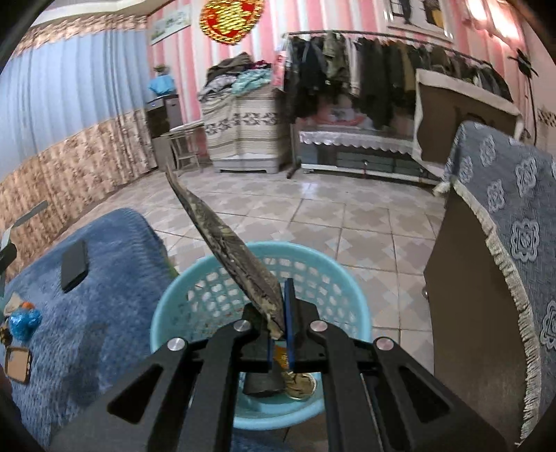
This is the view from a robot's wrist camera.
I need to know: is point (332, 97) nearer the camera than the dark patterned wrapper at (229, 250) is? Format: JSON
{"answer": false}
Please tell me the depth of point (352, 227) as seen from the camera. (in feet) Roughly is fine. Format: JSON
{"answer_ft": 4}
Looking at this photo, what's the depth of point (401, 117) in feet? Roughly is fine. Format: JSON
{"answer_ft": 5}
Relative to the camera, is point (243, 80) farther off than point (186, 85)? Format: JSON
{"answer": false}
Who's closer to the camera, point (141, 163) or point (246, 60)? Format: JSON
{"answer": "point (246, 60)"}
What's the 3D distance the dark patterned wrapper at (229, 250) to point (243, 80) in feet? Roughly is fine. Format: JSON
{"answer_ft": 7}
